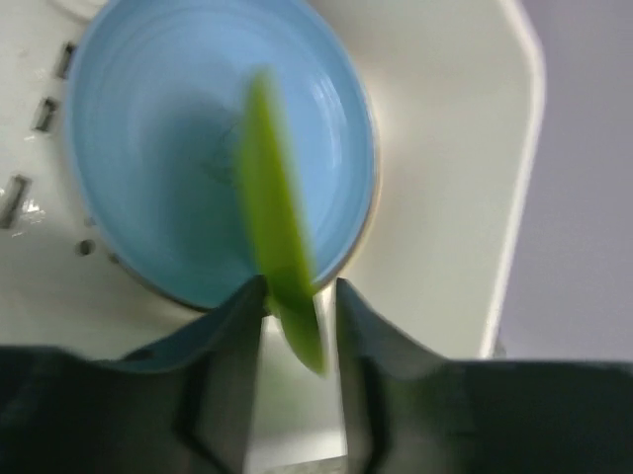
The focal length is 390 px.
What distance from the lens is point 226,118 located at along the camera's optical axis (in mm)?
241

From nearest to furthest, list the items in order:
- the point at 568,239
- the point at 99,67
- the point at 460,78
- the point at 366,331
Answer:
the point at 366,331 < the point at 99,67 < the point at 460,78 < the point at 568,239

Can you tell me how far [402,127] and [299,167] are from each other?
14.3 cm

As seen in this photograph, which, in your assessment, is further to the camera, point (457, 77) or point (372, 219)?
point (372, 219)

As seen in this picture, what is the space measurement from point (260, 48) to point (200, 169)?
87 mm

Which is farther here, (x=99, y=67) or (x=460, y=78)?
(x=460, y=78)

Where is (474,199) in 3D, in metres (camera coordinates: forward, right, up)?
(0.305, 0.126, 0.031)

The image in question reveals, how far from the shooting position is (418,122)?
0.356 meters

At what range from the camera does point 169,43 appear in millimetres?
210

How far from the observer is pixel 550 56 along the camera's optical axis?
0.299m

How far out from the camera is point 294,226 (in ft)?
0.480

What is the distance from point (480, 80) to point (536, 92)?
42 millimetres

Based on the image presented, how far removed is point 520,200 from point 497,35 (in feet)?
0.387

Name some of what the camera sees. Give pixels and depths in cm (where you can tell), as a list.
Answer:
- green plate [272, 197]
- light blue plate [158, 148]: 21.7 cm

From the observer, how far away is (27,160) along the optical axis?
199mm

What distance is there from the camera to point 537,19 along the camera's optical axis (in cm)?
28.3

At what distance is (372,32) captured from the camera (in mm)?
292

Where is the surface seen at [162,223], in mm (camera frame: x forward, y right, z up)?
(216, -85, 9)
